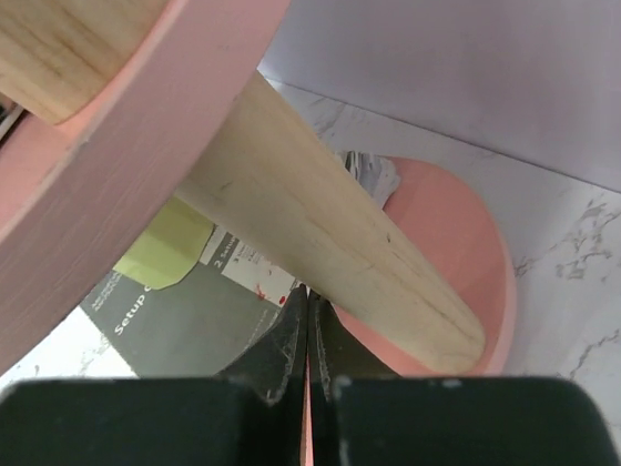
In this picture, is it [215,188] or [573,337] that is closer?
[215,188]

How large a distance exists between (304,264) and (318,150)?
30 millimetres

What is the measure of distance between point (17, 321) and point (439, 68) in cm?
22.6

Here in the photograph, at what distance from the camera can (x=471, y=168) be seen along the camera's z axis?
0.839 ft

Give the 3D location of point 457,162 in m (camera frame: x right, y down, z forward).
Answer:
(0.090, -0.043, 0.264)

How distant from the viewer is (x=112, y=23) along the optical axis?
65 millimetres

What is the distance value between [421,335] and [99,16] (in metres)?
0.133

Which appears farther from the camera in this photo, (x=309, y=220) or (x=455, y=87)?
(x=455, y=87)

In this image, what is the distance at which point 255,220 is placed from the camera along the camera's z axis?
0.098 metres

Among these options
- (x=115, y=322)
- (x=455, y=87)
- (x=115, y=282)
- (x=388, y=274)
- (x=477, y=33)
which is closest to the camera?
(x=388, y=274)

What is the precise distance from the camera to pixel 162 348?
282 mm

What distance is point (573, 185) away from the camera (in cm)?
21.6

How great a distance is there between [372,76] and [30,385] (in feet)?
0.949

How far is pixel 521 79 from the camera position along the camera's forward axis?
194 mm

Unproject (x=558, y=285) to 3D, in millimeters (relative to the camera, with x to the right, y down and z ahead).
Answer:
(115, 25, 198)

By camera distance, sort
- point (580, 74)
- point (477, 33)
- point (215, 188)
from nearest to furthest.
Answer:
point (215, 188) < point (580, 74) < point (477, 33)

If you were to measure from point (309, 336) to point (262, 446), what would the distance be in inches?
2.19

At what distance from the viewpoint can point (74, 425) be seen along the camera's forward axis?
32 mm

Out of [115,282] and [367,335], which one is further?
[115,282]

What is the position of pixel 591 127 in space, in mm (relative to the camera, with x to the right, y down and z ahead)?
(121, -46, 185)

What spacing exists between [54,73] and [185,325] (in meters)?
0.232

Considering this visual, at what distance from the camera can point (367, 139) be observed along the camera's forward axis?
0.322 m

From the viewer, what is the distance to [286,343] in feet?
0.315
